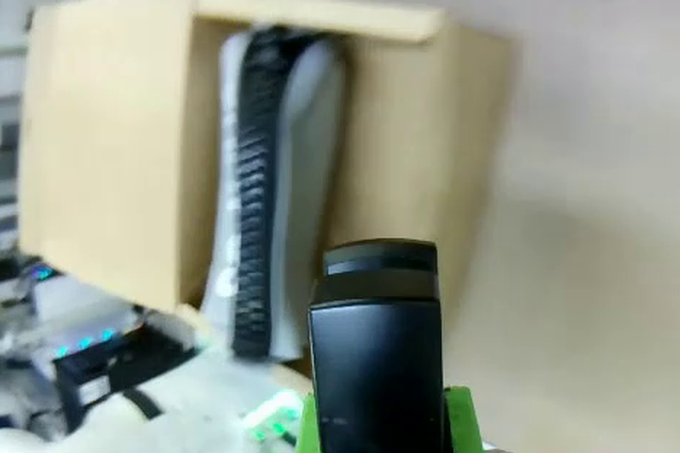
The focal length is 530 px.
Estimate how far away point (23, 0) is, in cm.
238.1
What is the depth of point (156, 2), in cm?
31.2
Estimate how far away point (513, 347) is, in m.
0.337
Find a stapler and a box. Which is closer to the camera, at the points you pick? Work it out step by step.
Stapler: at (375, 417), depth ≈ 11.2 cm
Box: at (112, 154), depth ≈ 36.7 cm
Comparison: 11.2 < 36.7
Closer: stapler
